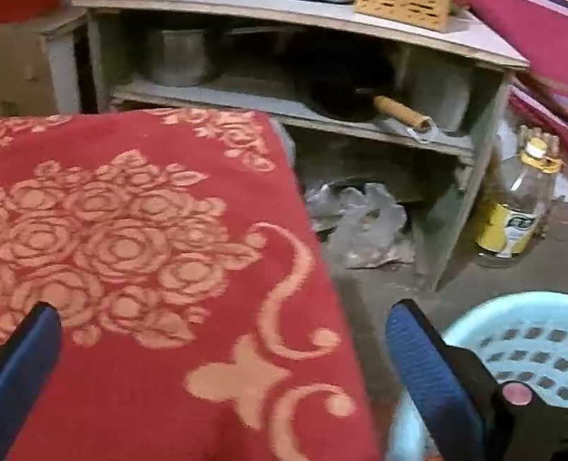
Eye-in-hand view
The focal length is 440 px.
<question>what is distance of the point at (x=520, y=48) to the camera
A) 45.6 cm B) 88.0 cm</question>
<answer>B</answer>
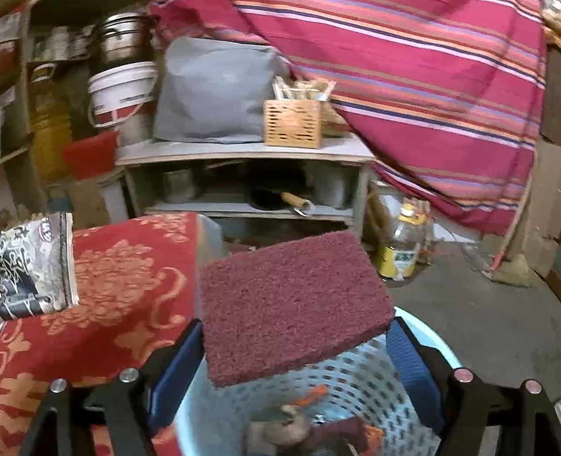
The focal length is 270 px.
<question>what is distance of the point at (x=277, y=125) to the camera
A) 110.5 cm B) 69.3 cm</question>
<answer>B</answer>
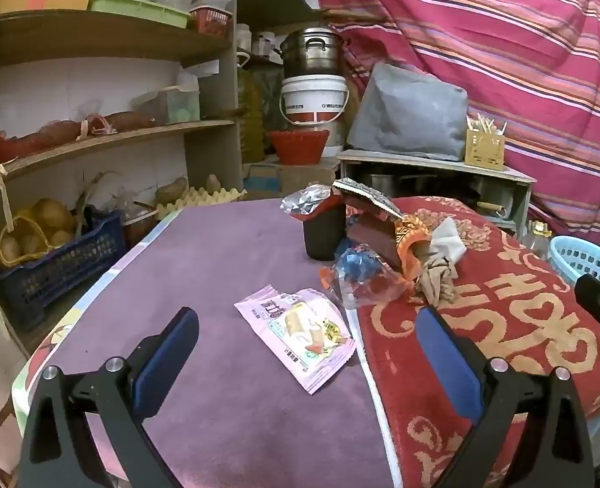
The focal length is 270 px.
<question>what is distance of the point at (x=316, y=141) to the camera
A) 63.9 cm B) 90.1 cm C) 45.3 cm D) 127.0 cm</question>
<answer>B</answer>
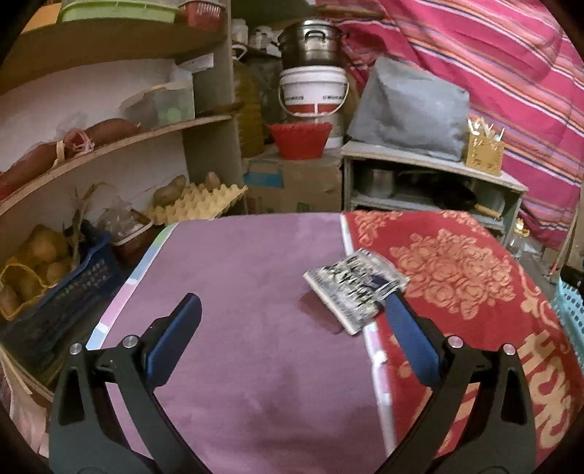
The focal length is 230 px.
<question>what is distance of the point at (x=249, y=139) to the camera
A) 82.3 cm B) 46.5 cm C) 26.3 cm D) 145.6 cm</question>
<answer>A</answer>
